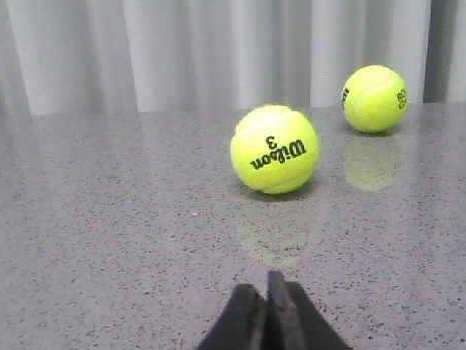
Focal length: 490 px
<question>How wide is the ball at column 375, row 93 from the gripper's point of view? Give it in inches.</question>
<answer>2.5</answer>
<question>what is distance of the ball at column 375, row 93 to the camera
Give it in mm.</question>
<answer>484</answer>
